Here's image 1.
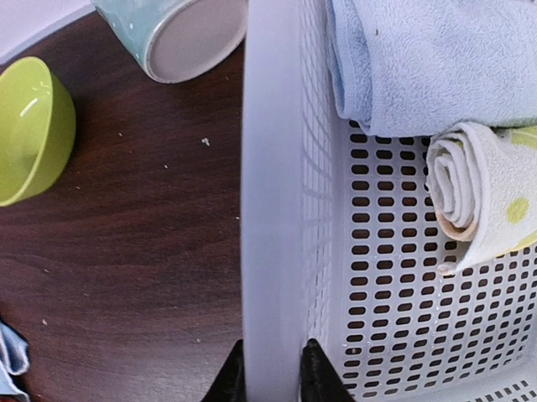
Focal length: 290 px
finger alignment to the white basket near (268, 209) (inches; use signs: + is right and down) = [-0.1, -2.3]
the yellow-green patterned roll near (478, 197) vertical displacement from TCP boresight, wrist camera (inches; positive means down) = -1.7
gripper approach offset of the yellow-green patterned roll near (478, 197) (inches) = 1.5
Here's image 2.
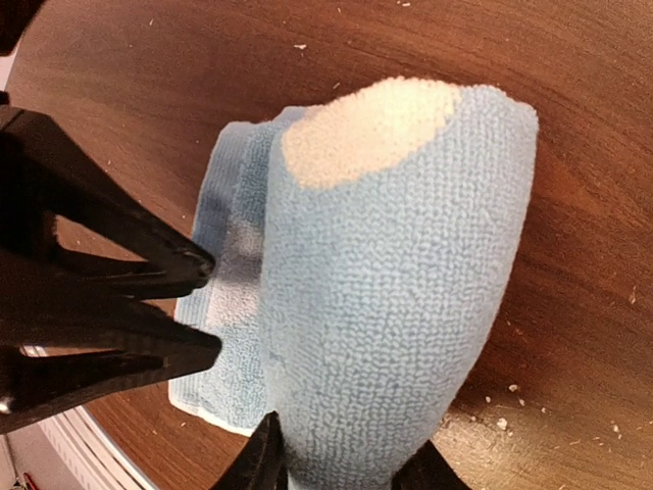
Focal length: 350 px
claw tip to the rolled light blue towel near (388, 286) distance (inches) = 2.3
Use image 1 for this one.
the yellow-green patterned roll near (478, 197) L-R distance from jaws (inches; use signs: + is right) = +3.7
